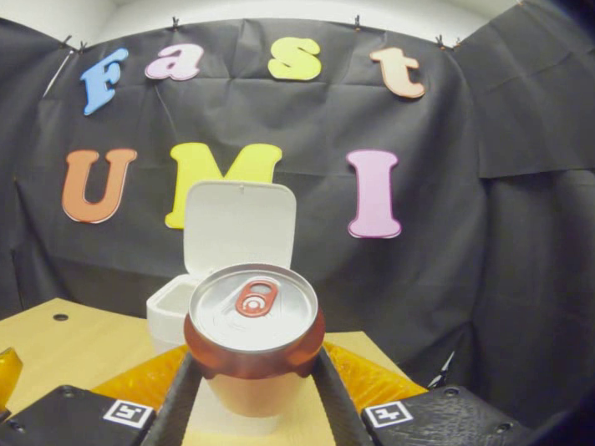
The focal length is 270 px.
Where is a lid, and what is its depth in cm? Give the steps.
Pixel: (238, 211)
Edges: (184, 228), (294, 228)
Apparent span = 294 - 184 = 110 px
Actual span ≈ 19.4 cm
Distance = focal length · actual span / apparent span = 270 · 19.4 / 110 = 47.6 cm
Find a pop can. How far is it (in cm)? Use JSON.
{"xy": [253, 320], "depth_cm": 10.5}
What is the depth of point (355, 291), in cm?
76.8
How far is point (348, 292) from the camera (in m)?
0.77
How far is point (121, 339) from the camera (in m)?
0.60
